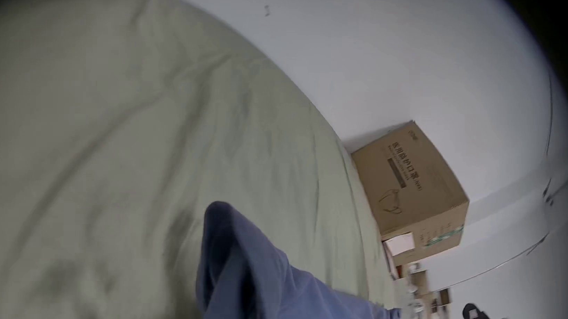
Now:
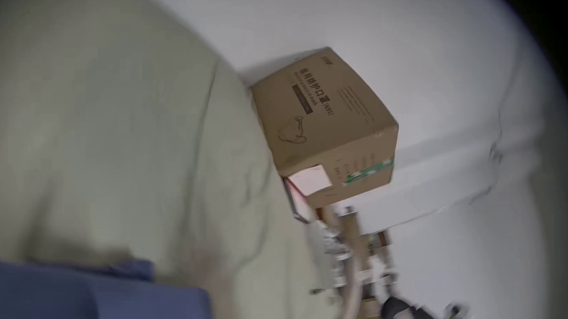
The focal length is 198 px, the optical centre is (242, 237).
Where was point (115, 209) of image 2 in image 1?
[348, 267]
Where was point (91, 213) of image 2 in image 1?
[343, 269]
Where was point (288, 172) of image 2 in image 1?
[386, 237]
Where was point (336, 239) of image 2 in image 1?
[413, 295]
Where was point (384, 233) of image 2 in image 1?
[447, 291]
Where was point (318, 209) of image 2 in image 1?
[398, 266]
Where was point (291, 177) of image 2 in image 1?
[387, 241]
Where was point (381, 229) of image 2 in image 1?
[445, 287]
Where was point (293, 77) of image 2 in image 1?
[387, 150]
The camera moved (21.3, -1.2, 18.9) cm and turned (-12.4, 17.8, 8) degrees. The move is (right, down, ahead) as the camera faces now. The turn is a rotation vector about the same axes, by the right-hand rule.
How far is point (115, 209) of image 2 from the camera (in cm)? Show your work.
Match in image 1: (348, 267)
Lens distortion: too large to triangulate
Depth by eye ≈ 17.5 cm
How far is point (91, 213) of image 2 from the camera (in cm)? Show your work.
Match in image 1: (343, 269)
Lens distortion: too large to triangulate
Depth by eye ≈ 15.1 cm
